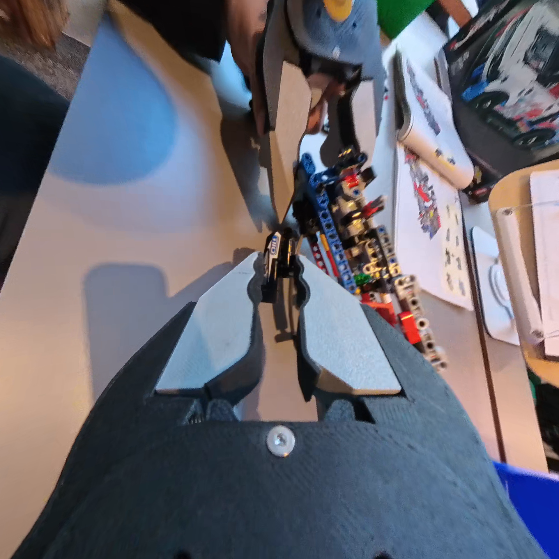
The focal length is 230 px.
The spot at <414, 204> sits 379 millimetres from the camera.
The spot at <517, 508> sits 285 millimetres from the camera.
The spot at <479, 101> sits 525 millimetres from the camera.
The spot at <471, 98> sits 541 millimetres from the camera.
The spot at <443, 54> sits 619 millimetres from the camera.
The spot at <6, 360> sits 132 millimetres from the camera.
